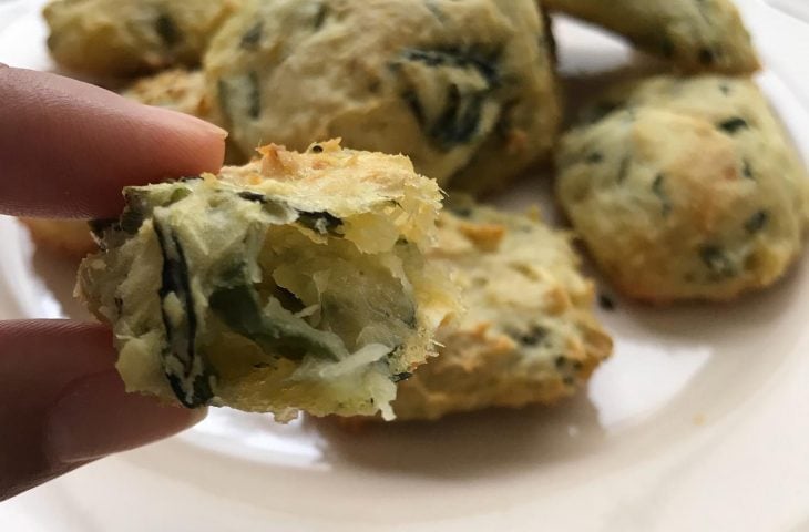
Prompt: Depth of the baked savory cake seen at (x=274, y=284) from the viewer? [centimeters] Answer in a sentence.
Response: Seen from the camera, the baked savory cake seen at (x=274, y=284) lies at a depth of 14.2 centimetres.

Prompt: If you stretched a string from pixel (x=192, y=368) straight to pixel (x=751, y=395), how long would it be? [centimeters] Answer in a sentence.
Response: Taking depth into account, pixel (x=192, y=368) and pixel (x=751, y=395) are 11.1 centimetres apart.

Prompt: Is the distance from the camera to pixel (x=539, y=442) smaller than the distance from the camera to pixel (x=136, y=242)? Return a boolean.
Response: false

Prompt: Tell me how far into the scene pixel (x=751, y=395) sits, measured from the camera. [centimeters] Answer in a sentence.
Response: Pixel (x=751, y=395) lies at roughly 21.2 centimetres from the camera.

Prompt: Work out how far pixel (x=192, y=368) is from the camera's viewpoint. [centimeters] Answer in a sentence.
Response: Along the camera's viewing axis, pixel (x=192, y=368) is 13.5 centimetres out.

